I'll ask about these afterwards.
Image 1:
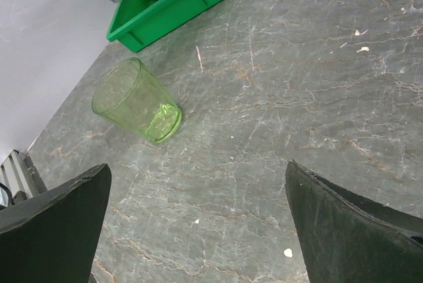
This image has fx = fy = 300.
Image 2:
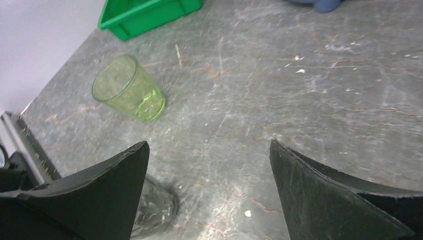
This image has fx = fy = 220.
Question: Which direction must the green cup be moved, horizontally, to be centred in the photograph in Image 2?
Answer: Right.

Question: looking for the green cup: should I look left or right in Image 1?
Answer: Left.

